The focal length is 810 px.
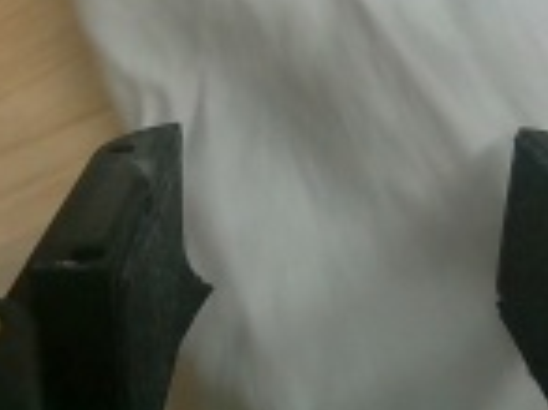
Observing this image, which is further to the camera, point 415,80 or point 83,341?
point 415,80

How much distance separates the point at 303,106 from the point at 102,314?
2.55 inches

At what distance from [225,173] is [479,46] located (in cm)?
4.6

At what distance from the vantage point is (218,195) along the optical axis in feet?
0.415

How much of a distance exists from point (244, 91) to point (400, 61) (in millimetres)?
27

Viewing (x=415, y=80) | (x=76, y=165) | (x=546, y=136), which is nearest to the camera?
(x=546, y=136)

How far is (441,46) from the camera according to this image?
0.423 ft

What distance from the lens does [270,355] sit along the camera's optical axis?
4.30 inches

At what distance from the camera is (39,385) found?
65mm

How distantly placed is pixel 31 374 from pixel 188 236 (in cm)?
5.9

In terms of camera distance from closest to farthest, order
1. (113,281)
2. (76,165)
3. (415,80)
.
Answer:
(113,281) → (415,80) → (76,165)

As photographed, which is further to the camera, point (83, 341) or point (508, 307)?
point (508, 307)

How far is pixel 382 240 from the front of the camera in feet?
0.382

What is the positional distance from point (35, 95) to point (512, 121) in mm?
87

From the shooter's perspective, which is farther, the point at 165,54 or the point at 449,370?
the point at 165,54

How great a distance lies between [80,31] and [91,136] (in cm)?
2.5

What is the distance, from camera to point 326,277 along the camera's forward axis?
0.379 ft

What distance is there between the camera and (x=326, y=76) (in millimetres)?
130

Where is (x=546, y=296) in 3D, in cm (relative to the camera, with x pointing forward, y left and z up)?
(9.2, -3.1, -1.0)

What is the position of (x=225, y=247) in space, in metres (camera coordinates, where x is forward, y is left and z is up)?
(0.121, 0.007, -0.006)

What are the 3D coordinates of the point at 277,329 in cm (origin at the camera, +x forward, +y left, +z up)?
(11.2, 0.0, -1.7)

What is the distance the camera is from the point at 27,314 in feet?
0.239

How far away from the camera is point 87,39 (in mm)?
156
